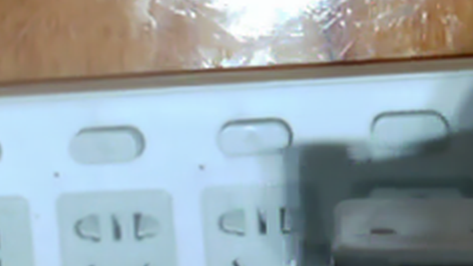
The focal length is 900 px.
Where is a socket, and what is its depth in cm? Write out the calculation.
Position in the image: (113, 223)
Opposite edges: (62, 252), (176, 244)
Span in pixels = √((176 − 62)² + (252 − 244)²) = 114 px
True span ≈ 3.3 cm
Depth = focal length × true span / span in pixels = 900 × 3.3 / 114 = 26.1 cm
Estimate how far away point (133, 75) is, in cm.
28.4
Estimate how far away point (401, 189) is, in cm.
24.5
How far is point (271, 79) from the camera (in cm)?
24.8
